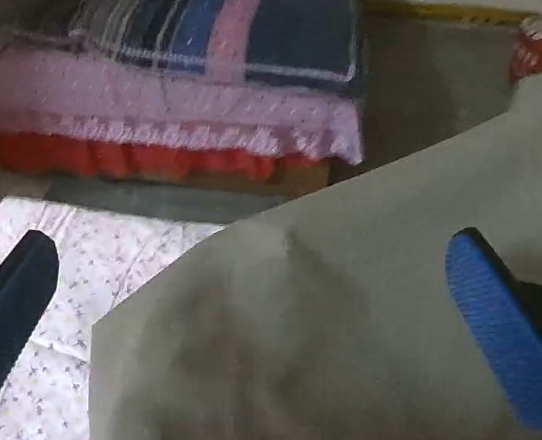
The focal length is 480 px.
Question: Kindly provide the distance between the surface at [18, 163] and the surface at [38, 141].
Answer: It's about 0.15 metres.

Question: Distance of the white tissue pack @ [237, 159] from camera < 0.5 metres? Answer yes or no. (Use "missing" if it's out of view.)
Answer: missing

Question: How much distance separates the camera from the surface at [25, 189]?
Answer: Looks like 1.35 metres.

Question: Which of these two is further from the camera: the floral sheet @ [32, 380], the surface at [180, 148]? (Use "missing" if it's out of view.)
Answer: The farther one is the surface at [180, 148].

